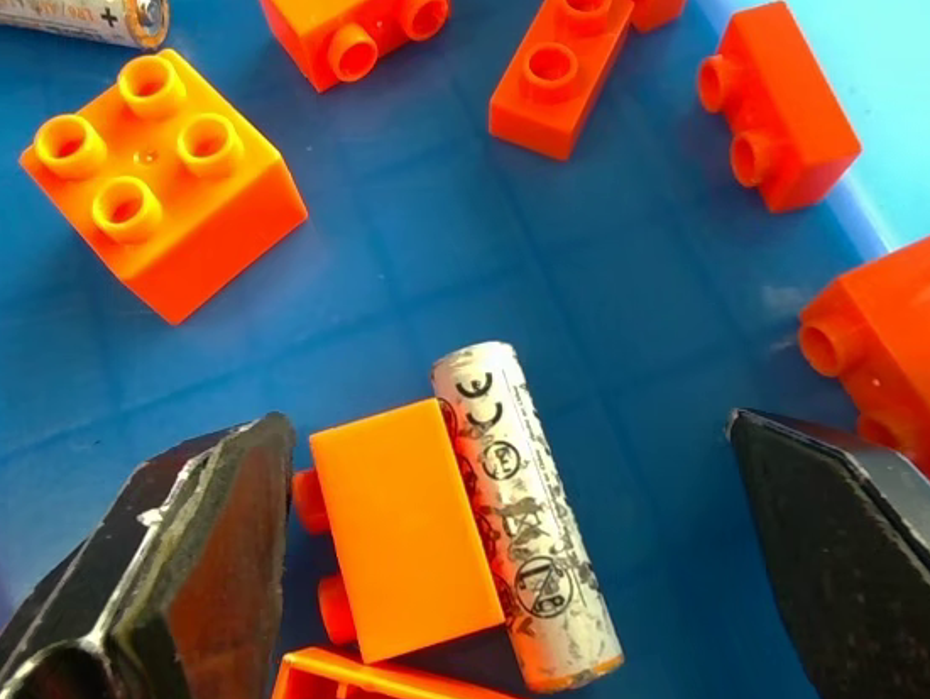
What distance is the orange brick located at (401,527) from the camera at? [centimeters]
8.8 cm
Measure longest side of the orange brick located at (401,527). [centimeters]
3.0 cm
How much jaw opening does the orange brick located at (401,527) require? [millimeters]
18 mm
